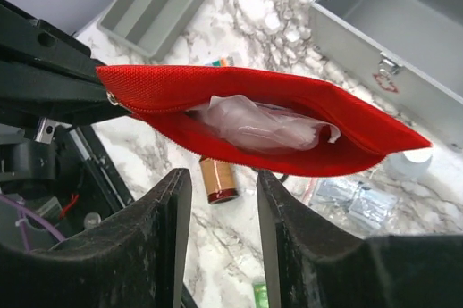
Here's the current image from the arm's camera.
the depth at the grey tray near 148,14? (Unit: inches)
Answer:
24.7 inches
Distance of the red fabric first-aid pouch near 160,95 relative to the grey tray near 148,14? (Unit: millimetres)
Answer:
503 millimetres
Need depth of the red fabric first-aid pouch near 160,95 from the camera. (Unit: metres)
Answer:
0.177 metres
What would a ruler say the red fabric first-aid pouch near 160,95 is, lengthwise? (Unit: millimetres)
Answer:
172 millimetres
